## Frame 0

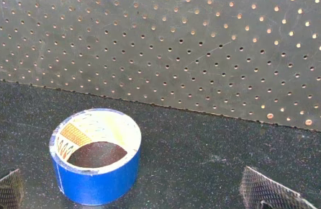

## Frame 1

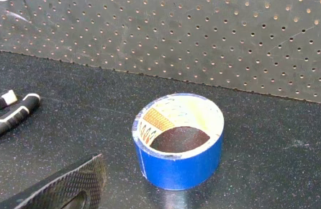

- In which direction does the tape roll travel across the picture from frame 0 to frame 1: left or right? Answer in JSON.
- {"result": "right"}
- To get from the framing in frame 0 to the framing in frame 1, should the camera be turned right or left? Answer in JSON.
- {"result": "left"}
